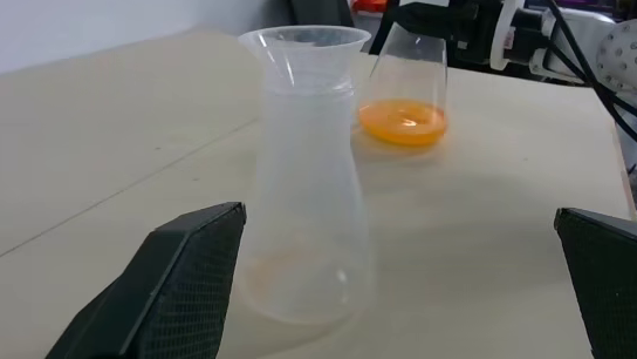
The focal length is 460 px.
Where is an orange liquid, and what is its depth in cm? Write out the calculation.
Location: (401, 122)
Edges: (359, 118), (446, 126)
Apparent span = sqrt((446 - 359)**2 + (126 - 118)**2) = 87 px
Physical span ~ 8.3 cm
Depth = focal length * physical span / apparent span = 460 * 8.3 / 87 = 43.9 cm
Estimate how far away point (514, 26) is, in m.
0.353
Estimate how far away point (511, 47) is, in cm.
35.9
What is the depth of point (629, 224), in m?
0.085
